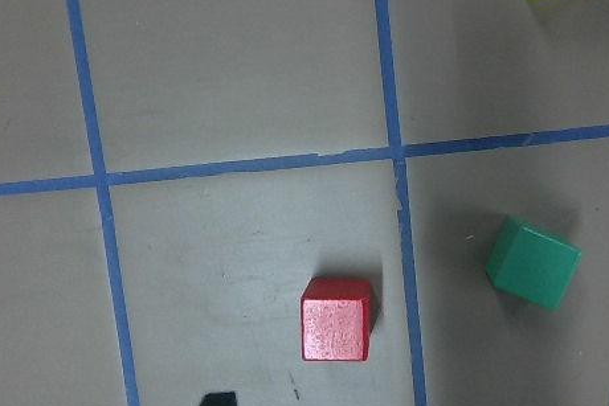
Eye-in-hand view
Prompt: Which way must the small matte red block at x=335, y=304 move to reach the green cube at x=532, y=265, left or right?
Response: right

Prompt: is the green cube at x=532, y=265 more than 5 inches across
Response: no

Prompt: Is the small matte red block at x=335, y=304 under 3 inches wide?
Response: yes

